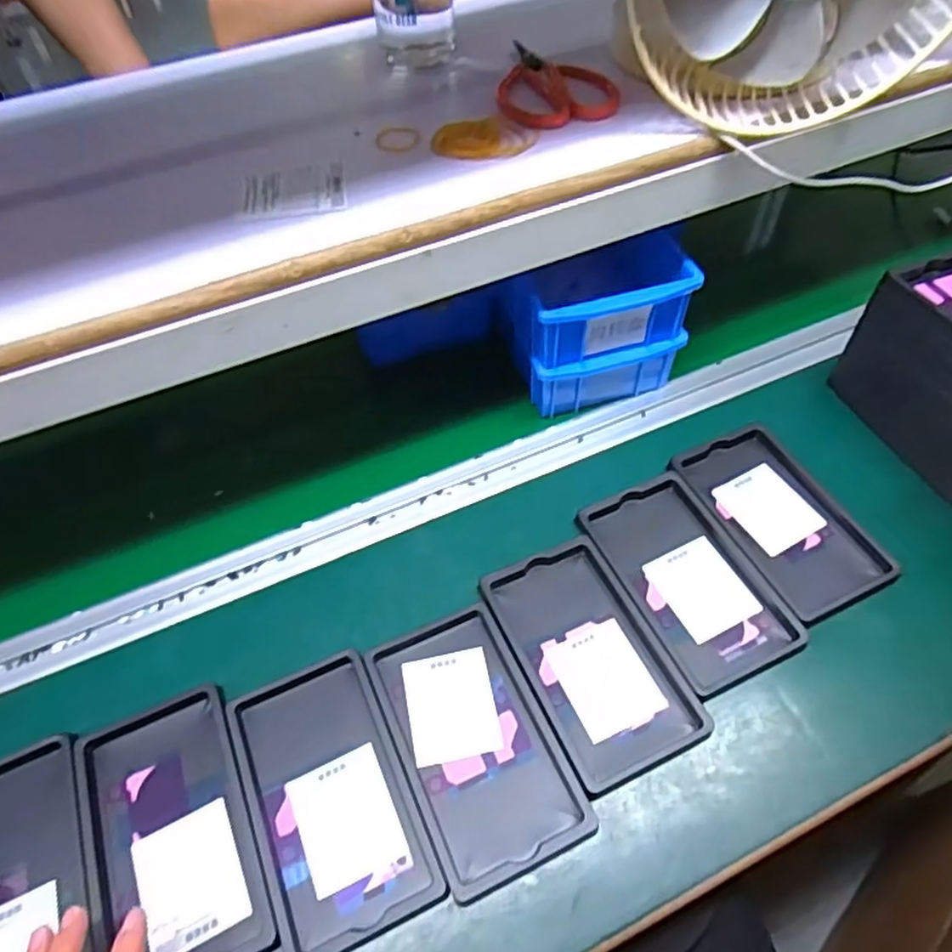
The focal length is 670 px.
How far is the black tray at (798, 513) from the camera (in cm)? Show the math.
Endpoints: (716, 440), (854, 603)
Actual size ≈ 16.5 cm
Size in the image = √((854 - 716)² + (603 - 440)²) = 214 px
Distance from the camera = focal length · actual size / size in the image = 670 · 16.5 / 214 = 51.7 cm
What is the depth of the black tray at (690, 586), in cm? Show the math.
Endpoints: (628, 490), (758, 672)
Actual size ≈ 16.3 cm
Size in the image = √((758 - 628)² + (672 - 490)²) = 224 px
Distance from the camera = focal length · actual size / size in the image = 670 · 16.3 / 224 = 48.8 cm
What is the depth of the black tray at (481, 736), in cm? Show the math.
Endpoints: (411, 635), (530, 870)
Actual size ≈ 16.9 cm
Size in the image = √((530 - 411)² + (870 - 635)²) = 263 px
Distance from the camera = focal length · actual size / size in the image = 670 · 16.9 / 263 = 43.1 cm
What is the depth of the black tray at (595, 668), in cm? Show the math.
Endpoints: (539, 554), (653, 767)
Actual size ≈ 16.5 cm
Size in the image = √((653 - 539)² + (767 - 554)²) = 242 px
Distance from the camera = focal length · actual size / size in the image = 670 · 16.5 / 242 = 45.7 cm
